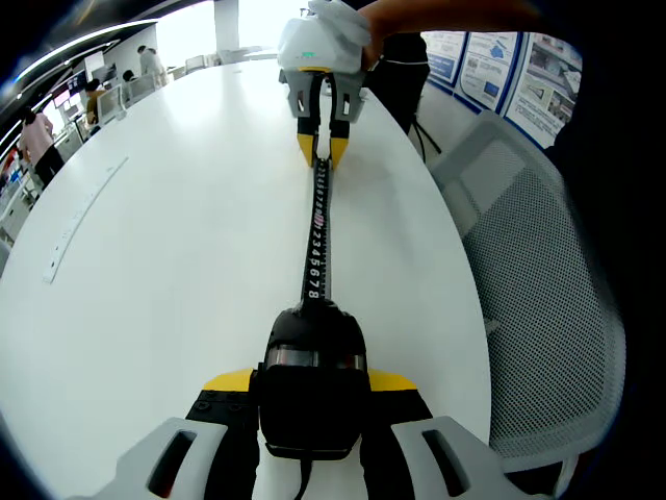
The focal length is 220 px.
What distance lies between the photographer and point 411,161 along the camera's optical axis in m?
0.31

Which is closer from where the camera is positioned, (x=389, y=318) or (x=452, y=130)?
(x=389, y=318)

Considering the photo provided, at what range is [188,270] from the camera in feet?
0.59

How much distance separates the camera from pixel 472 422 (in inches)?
4.91

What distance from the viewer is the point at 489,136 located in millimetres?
217

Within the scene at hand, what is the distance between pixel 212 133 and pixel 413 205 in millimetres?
364

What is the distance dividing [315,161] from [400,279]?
0.18 metres

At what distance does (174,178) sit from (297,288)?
0.25m

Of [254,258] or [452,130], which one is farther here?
[452,130]

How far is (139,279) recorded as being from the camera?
169mm

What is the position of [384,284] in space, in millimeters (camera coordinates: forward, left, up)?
(191, -57, -19)

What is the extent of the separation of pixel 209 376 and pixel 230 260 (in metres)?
0.10

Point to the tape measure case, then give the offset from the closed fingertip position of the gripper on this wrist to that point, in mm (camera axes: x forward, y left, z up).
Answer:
(313, 349), offset (-38, 6, 27)

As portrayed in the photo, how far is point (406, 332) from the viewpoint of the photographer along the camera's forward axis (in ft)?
0.56

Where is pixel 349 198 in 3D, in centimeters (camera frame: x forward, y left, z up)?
(24.6, -3.2, 7.5)

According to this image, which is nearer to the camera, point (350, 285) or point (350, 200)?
point (350, 285)

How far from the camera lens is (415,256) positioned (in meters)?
0.21

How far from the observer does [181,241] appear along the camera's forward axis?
0.20m
